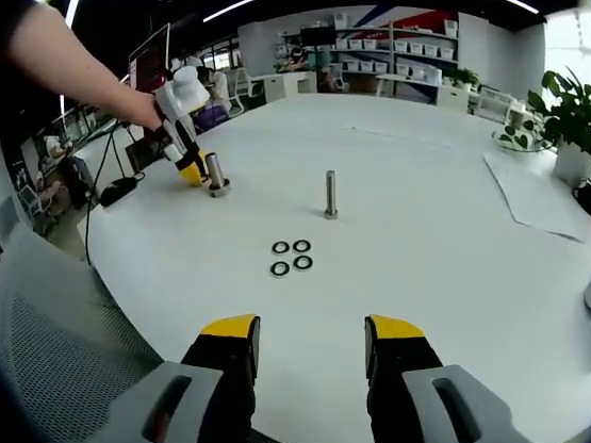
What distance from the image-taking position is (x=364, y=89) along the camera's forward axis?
430.8 centimetres

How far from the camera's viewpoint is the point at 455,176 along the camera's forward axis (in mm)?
321

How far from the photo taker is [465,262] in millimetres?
191

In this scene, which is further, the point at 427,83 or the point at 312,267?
the point at 427,83

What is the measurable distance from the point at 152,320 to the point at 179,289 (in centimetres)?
4.8

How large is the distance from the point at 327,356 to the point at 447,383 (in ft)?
0.389

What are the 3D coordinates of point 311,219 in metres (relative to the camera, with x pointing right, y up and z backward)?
(0.020, 0.002, -0.275)

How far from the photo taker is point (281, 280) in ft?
0.695

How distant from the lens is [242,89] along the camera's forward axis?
3.376 meters

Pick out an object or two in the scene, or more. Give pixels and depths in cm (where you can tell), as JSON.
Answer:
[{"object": "thinner bolt", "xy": [330, 193], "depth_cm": 25.3}, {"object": "potted plant", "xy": [581, 125]}]

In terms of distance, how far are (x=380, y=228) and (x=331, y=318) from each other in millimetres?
125

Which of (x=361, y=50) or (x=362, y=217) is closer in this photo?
(x=362, y=217)

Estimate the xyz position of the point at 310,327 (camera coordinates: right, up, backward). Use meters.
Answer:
(0.012, -0.088, -0.172)

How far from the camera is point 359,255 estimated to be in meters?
0.224

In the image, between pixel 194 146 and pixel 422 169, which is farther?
pixel 194 146

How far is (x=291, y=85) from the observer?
3.155m

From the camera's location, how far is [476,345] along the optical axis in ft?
0.403

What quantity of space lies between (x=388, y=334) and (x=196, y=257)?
0.749 ft
